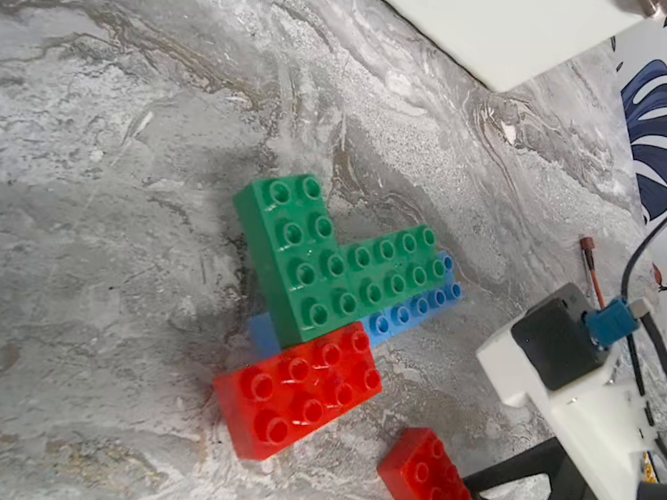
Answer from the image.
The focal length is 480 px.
Does the green brick at pixel (289, 231) need to move down or up in the image so that it reaches the scattered lego at pixel (418, 472)?
Answer:
down
Locate the green brick at pixel (289, 231) first; is the scattered lego at pixel (418, 472) on its left or right side in the image?
Answer:
right
In this gripper camera view, is the green brick at pixel (289, 231) too wide to fit between fingers that open to 1 centimetre? (yes/no)
Answer:
yes
